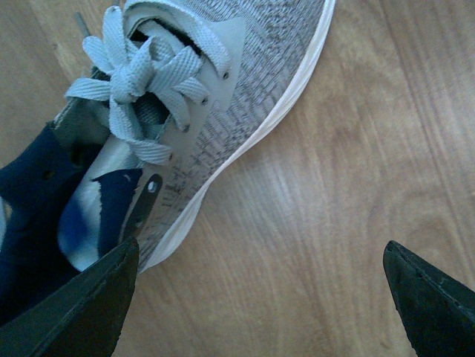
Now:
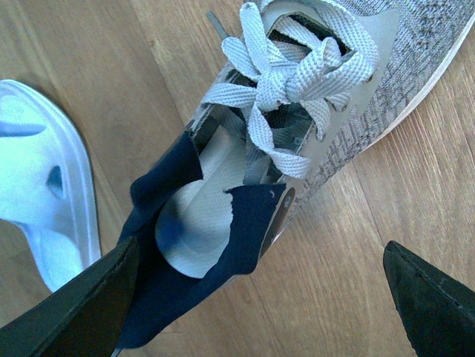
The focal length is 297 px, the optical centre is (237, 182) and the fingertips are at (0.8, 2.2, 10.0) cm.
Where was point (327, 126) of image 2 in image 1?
[186, 118]
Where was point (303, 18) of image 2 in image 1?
[165, 23]
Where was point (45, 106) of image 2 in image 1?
out of view
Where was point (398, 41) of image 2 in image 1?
[248, 44]
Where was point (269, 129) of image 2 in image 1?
[129, 120]
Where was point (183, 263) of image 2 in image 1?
[84, 261]
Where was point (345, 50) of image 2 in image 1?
[197, 51]
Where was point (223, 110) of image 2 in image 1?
[95, 106]
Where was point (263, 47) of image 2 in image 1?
[121, 46]
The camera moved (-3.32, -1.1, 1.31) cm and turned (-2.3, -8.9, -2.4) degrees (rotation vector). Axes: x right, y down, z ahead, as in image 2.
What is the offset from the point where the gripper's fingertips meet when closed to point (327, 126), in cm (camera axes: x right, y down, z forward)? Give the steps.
Same point in image 1: (186, 118)
Lens distortion: small
Without the rotation = (186, 118) rotated by (2.3, 8.9, 2.4) degrees = (235, 105)
Disparity in x = 235 − 327 = -92 px
Pixels from centre = 235 − 237 = -2 px
Depth = (focal length × move right − pixels from centre × move ahead) / disparity = (297 × (-3.32) − (-2) × 1.31) / (-92) = (-986.04 − (-2.62)) / (-92) = -983.42 / (-92) = 10.7 cm
Right of the camera = (x − centre x) × depth / focal length = (327 − 237) × 10.7 / 297 = 3.2 cm
Down from the camera = (y − centre y) × depth / focal length = (126 − 182) × 10.7 / 297 = -2.0 cm
From the fingertips = (right, down, depth) − fingertips = (3.2, -2.0, 10.7) − (0.8, 2.2, 10.0) = (2.4, -4.2, 0.7) cm
Is that point where the fingertips would close? no
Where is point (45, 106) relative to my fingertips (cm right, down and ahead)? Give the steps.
Same point in image 1: out of view, so can't triangulate
Depth by eye ≈ 25.6 cm
Right of the camera ≈ -16.8 cm
Down from the camera ≈ -6.6 cm
From the fingertips = (right, down, depth) − fingertips = (-16.8, -6.6, 25.6) − (0.8, 2.2, 10.0) = (-17.6, -8.8, 15.6) cm
Is that point where the fingertips would close? no
